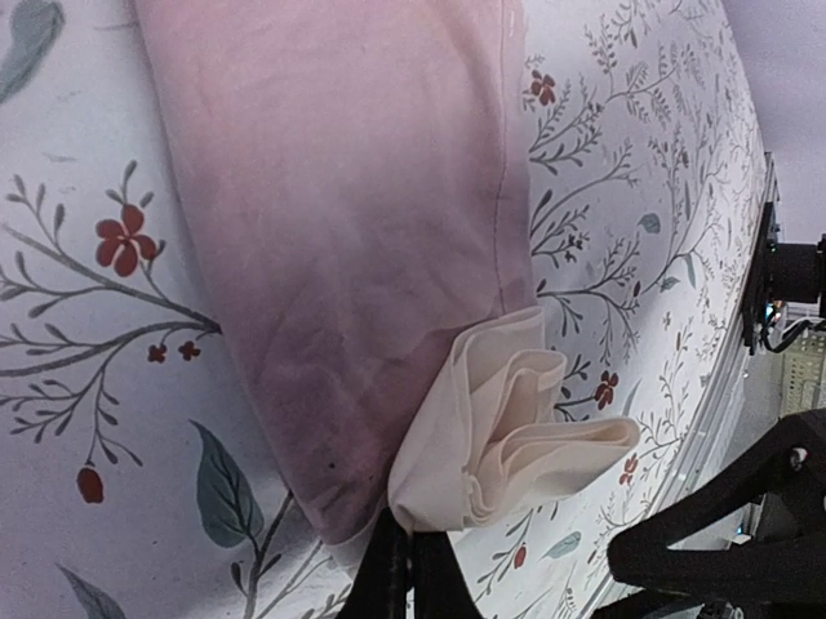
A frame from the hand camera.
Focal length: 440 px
**Would the gripper still be short of the pink fabric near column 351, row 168 after advancing 0.061 m in the direction it points?**
nope

**Determine the left-right offset of the pink fabric from the fingertips. Measure in meters. Tell me briefly.**
Roughly 0.013 m to the left.

